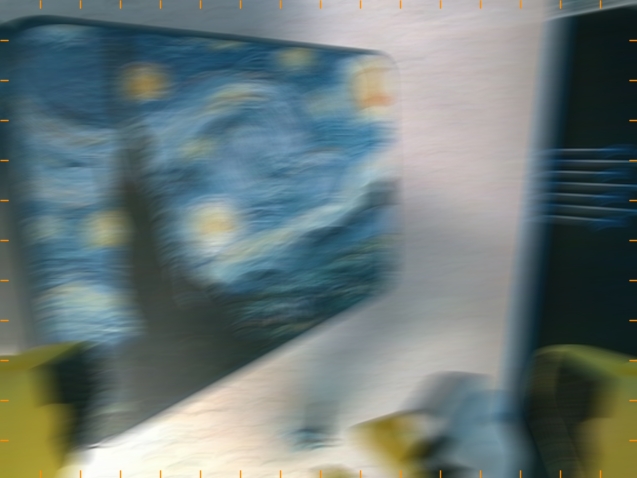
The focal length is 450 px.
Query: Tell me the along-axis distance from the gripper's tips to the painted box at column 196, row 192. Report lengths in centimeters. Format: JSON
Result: {"answer_cm": 7.2}
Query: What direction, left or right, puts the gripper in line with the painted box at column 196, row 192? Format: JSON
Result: {"answer": "left"}
